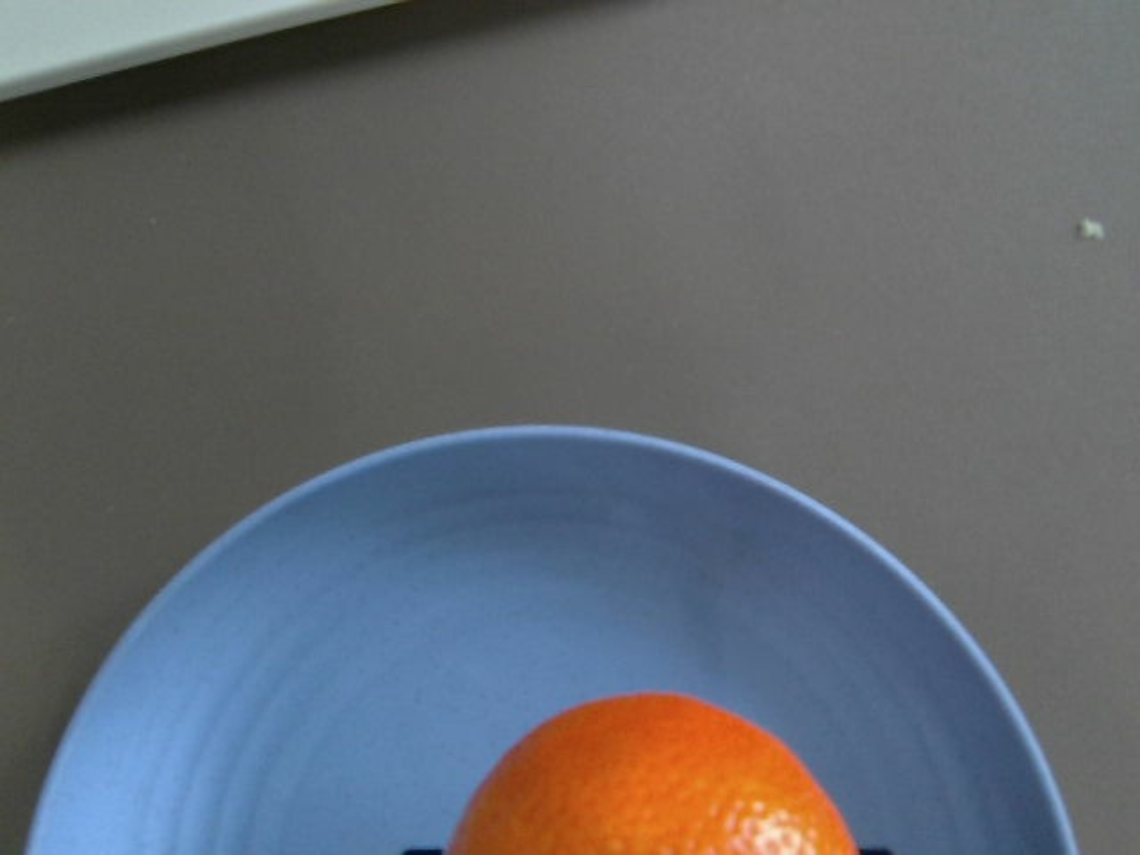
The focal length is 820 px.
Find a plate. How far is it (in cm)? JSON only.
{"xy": [358, 677], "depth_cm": 19.9}
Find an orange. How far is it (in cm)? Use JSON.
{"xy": [654, 784], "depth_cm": 12.1}
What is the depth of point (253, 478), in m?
0.212
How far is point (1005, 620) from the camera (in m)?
0.203
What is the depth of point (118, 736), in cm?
18.2
